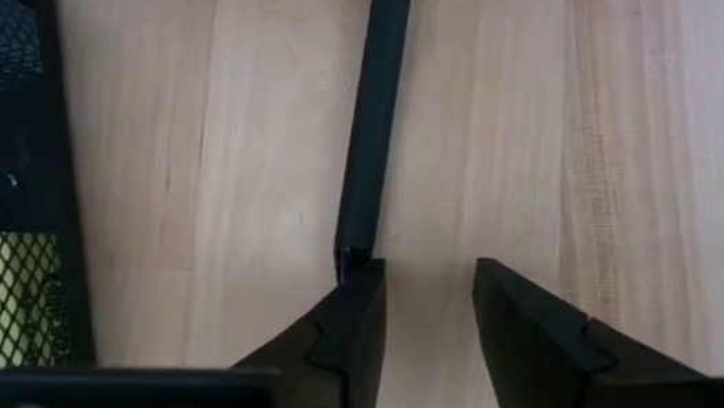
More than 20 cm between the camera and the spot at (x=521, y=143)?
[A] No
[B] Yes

A

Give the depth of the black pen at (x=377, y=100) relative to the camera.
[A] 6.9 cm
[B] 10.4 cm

B

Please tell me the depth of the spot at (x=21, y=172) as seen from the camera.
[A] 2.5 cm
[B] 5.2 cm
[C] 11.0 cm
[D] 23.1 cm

C

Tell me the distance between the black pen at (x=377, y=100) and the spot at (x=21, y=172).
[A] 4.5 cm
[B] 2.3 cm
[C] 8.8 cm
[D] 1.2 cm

C

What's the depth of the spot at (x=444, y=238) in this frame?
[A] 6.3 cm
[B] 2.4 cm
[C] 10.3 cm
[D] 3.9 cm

C

